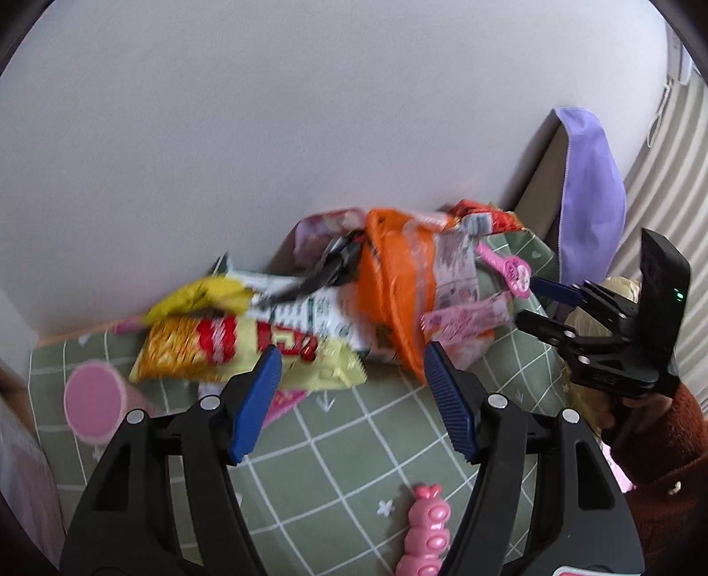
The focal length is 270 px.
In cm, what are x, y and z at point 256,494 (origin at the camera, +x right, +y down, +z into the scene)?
(-6.2, 14.0, 13.2)

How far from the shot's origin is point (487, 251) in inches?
10.09

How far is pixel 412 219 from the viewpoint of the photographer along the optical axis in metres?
0.191

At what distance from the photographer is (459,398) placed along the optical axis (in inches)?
3.06

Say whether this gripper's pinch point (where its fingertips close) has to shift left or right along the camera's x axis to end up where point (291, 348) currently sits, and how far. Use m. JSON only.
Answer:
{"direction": "left", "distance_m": 0.035}

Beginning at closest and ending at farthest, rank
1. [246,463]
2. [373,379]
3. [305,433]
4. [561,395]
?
[246,463] < [305,433] < [373,379] < [561,395]

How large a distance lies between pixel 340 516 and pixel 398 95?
296 millimetres

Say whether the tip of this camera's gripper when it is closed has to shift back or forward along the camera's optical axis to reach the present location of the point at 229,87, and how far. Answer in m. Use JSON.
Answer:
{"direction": "back", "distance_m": 0.024}

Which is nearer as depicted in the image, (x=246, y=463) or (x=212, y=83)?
(x=212, y=83)

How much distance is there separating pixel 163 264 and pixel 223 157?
94mm

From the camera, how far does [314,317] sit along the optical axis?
18.9cm

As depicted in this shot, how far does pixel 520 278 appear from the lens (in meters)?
0.262

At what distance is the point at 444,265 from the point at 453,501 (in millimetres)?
207

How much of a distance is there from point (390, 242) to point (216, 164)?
0.420 ft

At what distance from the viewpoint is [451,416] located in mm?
81

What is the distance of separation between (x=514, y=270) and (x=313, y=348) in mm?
235

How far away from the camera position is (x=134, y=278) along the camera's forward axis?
160 millimetres

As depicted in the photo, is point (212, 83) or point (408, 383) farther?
point (408, 383)

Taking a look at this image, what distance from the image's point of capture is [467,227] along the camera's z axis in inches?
10.24

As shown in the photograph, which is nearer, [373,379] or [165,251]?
[165,251]

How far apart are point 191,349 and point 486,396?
0.151 metres

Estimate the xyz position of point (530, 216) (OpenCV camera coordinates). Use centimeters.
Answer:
(27.2, -10.0, 33.5)

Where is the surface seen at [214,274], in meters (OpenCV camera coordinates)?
(-0.106, -0.007, 0.195)

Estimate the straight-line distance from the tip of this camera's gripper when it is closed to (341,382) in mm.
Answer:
60

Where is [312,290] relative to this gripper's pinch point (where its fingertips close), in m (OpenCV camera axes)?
(-0.025, -0.030, 0.052)

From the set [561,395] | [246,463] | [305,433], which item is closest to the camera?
[246,463]

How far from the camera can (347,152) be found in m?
0.180
